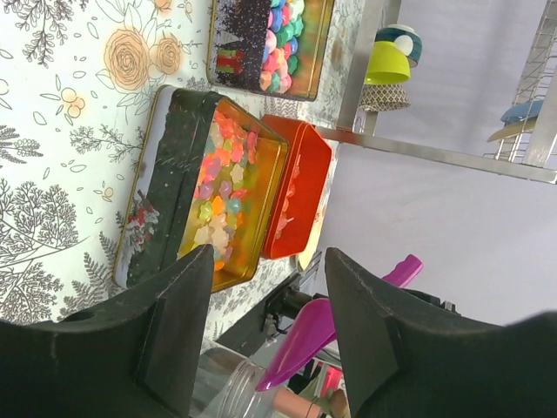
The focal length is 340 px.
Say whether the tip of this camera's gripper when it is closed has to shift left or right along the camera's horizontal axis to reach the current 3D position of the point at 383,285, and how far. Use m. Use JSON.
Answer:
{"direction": "right", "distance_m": 0.033}

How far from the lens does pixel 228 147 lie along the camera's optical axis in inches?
13.73

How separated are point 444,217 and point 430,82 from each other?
33.8 cm

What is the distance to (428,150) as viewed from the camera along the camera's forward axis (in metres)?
0.559

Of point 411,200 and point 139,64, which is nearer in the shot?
point 139,64

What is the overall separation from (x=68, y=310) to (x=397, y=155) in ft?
2.726

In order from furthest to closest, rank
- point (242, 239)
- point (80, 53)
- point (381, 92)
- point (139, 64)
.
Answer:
point (381, 92), point (242, 239), point (139, 64), point (80, 53)

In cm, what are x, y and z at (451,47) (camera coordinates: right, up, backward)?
(43.1, 39.5, -81.0)

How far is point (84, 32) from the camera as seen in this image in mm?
199

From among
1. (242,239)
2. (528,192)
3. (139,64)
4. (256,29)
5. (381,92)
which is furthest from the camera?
(528,192)

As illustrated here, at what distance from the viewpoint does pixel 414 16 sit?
0.829 m

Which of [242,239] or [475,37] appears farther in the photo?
[475,37]

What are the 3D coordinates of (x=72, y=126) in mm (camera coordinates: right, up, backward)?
(-123, 53, -208)

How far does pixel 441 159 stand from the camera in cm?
55.4

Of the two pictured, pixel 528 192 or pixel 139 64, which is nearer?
pixel 139 64

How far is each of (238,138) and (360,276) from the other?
281mm

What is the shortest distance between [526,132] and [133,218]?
60.0 cm

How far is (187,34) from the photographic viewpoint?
27.6 cm

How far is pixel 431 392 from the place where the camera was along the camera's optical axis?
0.187 feet

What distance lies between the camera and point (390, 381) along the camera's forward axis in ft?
0.224

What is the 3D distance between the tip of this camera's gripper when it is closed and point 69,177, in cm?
14.9

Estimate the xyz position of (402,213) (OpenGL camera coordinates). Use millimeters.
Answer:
(348, -4, -906)

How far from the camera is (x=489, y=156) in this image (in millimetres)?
805

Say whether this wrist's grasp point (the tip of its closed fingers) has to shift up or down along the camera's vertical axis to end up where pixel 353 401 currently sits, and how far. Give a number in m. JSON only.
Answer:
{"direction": "down", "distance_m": 0.037}

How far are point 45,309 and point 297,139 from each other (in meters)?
0.307

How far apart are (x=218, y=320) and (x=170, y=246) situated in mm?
266

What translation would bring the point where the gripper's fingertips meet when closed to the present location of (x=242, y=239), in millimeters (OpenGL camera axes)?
(-34, -14, -260)
